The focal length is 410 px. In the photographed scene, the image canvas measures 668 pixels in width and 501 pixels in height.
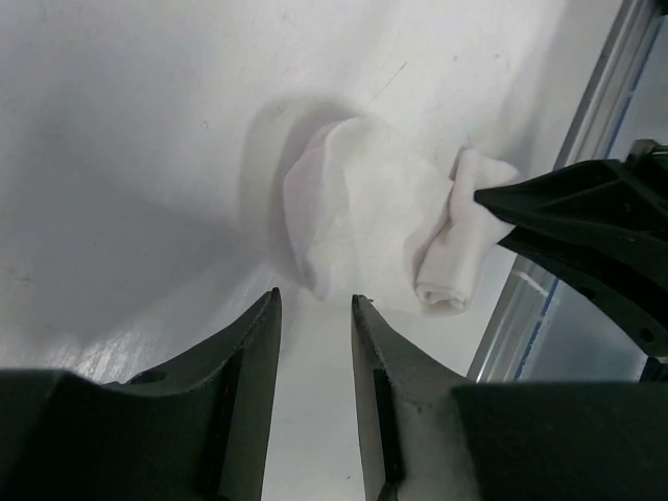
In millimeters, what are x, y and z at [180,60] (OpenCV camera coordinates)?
(-53, -67, 140)

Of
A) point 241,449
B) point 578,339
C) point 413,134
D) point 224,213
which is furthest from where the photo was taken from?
point 578,339

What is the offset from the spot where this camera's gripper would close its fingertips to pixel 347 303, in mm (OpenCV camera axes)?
(14, 9, 68)

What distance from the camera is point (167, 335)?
160 mm

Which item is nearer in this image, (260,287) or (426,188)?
(260,287)

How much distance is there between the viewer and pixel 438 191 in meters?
0.23

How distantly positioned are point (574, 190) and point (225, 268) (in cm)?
20.7

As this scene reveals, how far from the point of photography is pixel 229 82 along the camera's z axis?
0.15 meters

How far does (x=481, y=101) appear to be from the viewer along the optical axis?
25.3cm

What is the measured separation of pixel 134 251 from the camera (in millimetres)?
145

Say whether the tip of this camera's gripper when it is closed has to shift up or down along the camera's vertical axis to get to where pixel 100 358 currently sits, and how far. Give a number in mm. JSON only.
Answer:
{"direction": "down", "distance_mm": 20}

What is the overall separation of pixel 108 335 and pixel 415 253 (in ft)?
0.51

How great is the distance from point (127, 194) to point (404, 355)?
10.8cm

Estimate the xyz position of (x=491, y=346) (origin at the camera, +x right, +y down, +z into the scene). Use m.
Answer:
(0.129, 0.076, 0.331)

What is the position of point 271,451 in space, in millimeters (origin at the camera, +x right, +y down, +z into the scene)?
(-31, 101, 208)

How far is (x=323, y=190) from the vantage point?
17.9cm

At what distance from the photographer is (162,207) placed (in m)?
0.15

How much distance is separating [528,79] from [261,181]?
219mm

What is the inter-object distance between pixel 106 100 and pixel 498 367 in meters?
0.34

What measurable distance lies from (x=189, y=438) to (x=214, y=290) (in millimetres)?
115

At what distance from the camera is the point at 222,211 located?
0.16 metres

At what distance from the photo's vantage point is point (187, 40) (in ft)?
0.46

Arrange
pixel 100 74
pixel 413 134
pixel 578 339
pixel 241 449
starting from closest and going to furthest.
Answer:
pixel 241 449 < pixel 100 74 < pixel 413 134 < pixel 578 339

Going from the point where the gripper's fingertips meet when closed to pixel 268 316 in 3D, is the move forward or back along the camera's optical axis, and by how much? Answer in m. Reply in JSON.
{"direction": "back", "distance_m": 0.028}

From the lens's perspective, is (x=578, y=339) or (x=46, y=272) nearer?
(x=46, y=272)

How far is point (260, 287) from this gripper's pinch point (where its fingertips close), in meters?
0.04

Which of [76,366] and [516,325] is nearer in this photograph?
[76,366]
